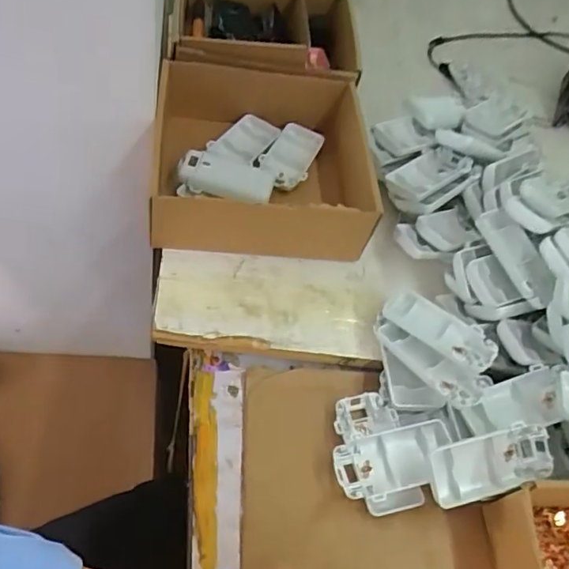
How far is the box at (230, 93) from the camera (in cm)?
55.6
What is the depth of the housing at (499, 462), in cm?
42.4
